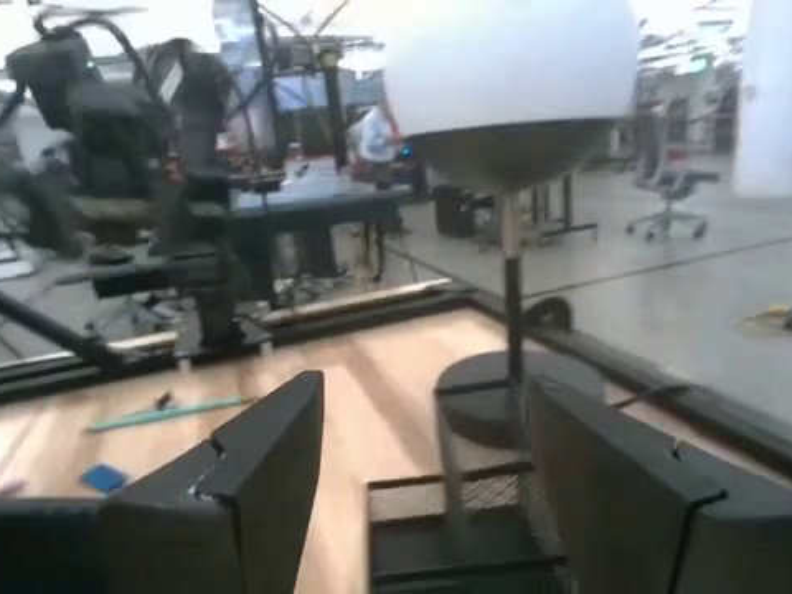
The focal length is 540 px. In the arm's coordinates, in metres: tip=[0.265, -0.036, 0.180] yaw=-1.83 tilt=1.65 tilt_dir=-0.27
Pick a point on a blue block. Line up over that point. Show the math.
Blue block: pixel (103, 477)
Spot straight below the gripper: below the image
Gap right in the image: about -0.264 m
Gap up in the image: about 0.299 m
Image right, in the arm's axes = (cos(yaw), sin(yaw)) = (cos(-1.83), sin(-1.83)) = (-0.256, -0.967)
Image up, in the arm's axes = (-sin(yaw), cos(yaw)) = (0.967, -0.256)
Move = gap right * image right + gap up * image up = -0.264 * (-0.256, -0.967) + 0.299 * (0.967, -0.256) = (0.357, 0.179) m
Target = tip + move = (0.265, -0.036) + (0.357, 0.179) = (0.622, 0.143) m
Length of the move = sqrt(0.357^2 + 0.179^2) = 0.399 m
Already lined up (within 0.02 m)? 0.399 >= 0.02, so no
